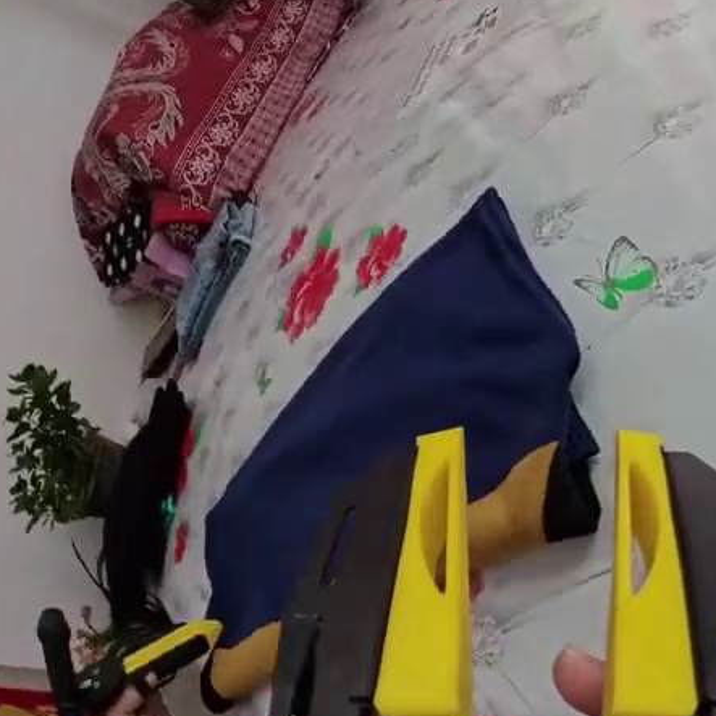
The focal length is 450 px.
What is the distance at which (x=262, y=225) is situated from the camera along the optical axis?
1.098 meters

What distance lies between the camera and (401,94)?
2.382ft

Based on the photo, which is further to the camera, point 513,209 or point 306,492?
point 306,492

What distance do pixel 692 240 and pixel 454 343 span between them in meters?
0.183

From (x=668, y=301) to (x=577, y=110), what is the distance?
0.758ft

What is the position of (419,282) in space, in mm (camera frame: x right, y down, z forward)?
(52, -68, 407)

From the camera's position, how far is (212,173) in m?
1.381

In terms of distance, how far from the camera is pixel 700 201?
218mm

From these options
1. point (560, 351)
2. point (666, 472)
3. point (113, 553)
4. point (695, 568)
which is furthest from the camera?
point (113, 553)

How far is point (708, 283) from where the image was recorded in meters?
0.196

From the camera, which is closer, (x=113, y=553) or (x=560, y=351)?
(x=560, y=351)

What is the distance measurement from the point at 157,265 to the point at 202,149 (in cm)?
37.3

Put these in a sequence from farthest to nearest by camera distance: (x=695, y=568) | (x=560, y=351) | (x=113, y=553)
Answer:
(x=113, y=553)
(x=560, y=351)
(x=695, y=568)

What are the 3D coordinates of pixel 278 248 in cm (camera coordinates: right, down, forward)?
(-15.9, -21.2, 89.8)

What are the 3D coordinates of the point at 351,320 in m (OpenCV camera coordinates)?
(-0.008, -0.042, 0.521)

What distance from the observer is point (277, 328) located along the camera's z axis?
0.723m

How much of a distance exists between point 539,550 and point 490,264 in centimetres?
21.7

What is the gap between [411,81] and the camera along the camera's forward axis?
724 mm

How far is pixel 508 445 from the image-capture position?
0.261 m

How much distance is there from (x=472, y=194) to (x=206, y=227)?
3.717 ft

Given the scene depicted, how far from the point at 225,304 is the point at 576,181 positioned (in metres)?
0.914

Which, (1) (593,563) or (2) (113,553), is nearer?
(1) (593,563)

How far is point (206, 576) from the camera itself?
686mm
